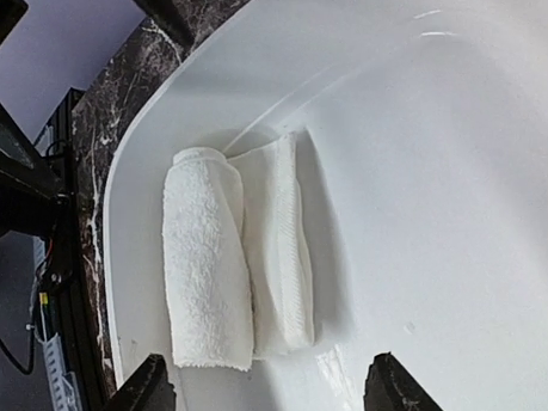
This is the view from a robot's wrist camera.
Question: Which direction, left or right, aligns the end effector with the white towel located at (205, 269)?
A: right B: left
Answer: B

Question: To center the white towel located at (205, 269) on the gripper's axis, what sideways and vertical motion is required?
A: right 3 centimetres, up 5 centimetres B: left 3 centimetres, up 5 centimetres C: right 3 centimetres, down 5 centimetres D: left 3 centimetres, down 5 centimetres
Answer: D

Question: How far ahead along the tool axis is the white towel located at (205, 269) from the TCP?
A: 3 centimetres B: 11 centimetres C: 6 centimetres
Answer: B

